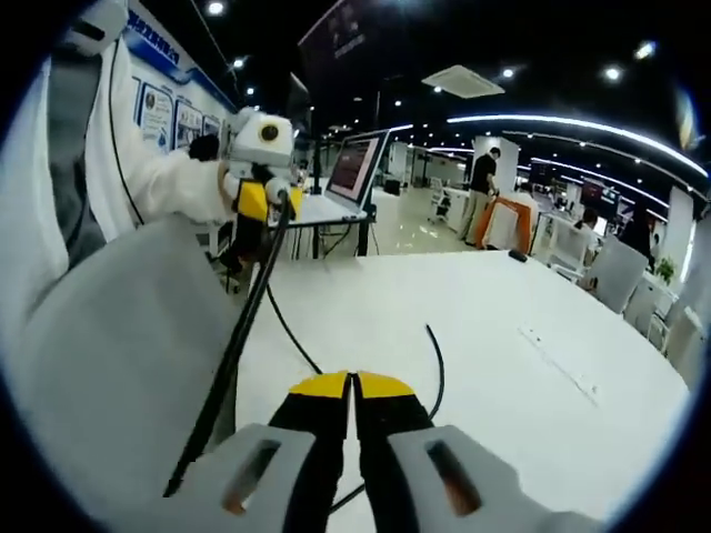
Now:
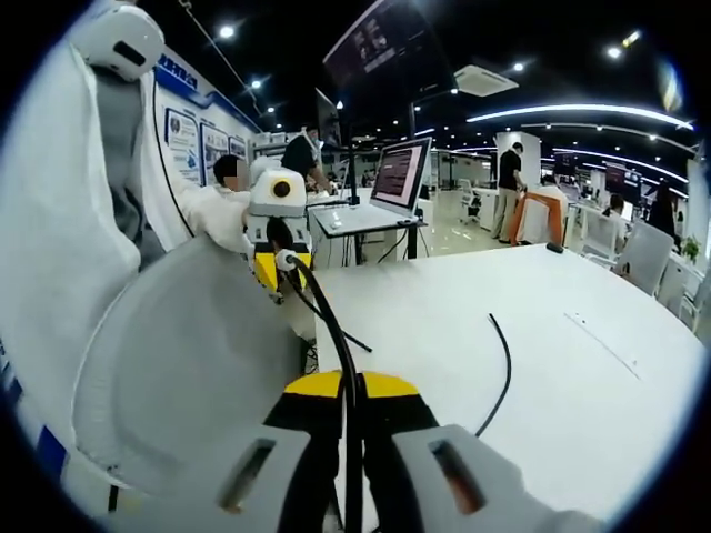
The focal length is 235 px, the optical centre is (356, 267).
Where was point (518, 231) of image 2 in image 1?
[484, 235]
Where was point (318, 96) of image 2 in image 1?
[292, 80]
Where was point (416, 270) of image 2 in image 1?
[360, 268]
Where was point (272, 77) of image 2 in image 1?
[252, 57]
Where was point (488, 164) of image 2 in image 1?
[463, 166]
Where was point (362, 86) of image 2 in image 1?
[332, 72]
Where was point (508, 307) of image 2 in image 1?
[455, 314]
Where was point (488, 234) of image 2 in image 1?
[454, 235]
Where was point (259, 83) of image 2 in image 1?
[241, 63]
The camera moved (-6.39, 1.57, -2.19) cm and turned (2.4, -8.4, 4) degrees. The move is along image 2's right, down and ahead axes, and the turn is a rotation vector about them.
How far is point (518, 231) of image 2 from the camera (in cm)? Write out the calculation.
In image 1: (484, 235)
Lens distortion: too large to triangulate
Estimated depth ~ 224.4 cm
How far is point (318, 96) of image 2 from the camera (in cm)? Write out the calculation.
In image 1: (292, 80)
Lens distortion: too large to triangulate
Estimated depth ~ 115.2 cm
